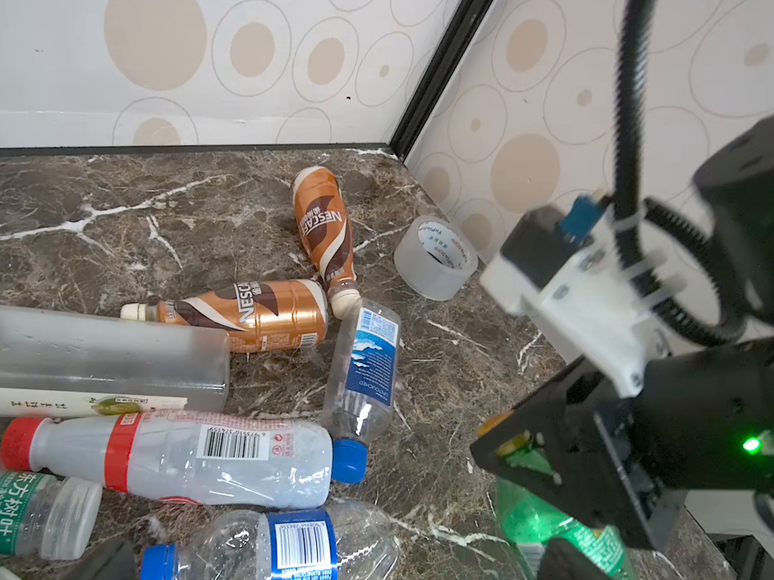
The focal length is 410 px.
Would tapping the red-capped bottle at column 171, row 454 from the right move it closer to the middle of the image? no
To group a napkin with the red-capped bottle at column 171, row 454, which side of the photo, right or left, should it be placed on? left
If a waterline drawn on the image rose steadily from its bottom edge, which of the frosted bottle at column 58, row 360 or the blue label at column 278, row 563 would it reach last? the frosted bottle
On a slide of this picture viewed from its printed side, which way from the frosted bottle at column 58, row 360 is the blue label at column 278, row 563, left or right? right
If you push the frosted bottle at column 58, row 360 toward the centre of the photo, on which side of it are you, right or left? left
Reading the image line by line, starting at the top like a page of text, which of the red-capped bottle at column 171, row 454 or the blue label at column 278, row 563 comes later? the blue label
